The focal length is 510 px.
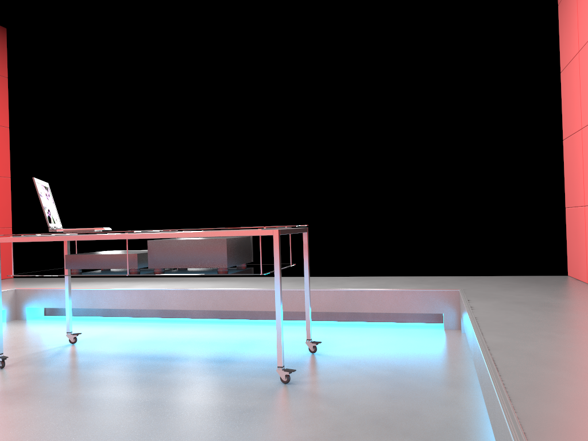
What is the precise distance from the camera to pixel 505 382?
1.38 meters

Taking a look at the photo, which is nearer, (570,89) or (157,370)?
(157,370)

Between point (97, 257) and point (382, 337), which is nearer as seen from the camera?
point (97, 257)

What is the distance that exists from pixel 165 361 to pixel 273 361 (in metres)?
0.57

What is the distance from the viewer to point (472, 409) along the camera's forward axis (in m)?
1.86

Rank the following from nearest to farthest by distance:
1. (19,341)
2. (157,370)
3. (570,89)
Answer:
(157,370) < (19,341) < (570,89)

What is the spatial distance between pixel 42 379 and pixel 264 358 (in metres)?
1.06

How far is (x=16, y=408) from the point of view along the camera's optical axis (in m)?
2.02

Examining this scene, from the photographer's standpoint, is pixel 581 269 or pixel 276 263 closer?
pixel 276 263

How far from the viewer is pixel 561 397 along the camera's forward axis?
1246 millimetres

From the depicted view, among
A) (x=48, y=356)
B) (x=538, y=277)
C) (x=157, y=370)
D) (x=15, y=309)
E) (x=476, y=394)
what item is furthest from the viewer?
(x=15, y=309)

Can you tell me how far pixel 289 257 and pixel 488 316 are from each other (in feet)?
7.28

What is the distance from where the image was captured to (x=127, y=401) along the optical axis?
2059mm

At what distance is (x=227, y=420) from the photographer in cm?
183

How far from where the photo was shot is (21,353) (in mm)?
2946

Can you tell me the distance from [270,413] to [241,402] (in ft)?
0.59

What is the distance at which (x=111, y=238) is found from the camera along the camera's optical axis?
2.45 m

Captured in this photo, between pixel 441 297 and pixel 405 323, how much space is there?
0.35 m

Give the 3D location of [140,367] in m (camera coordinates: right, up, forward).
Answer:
(-0.77, -0.74, 2.56)

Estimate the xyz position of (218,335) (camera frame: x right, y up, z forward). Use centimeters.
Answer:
(-49, -74, 327)

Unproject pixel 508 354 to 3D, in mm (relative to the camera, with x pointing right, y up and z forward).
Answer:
(699, -435, 1660)

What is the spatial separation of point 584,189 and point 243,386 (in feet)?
8.26

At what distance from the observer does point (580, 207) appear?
3.39 m
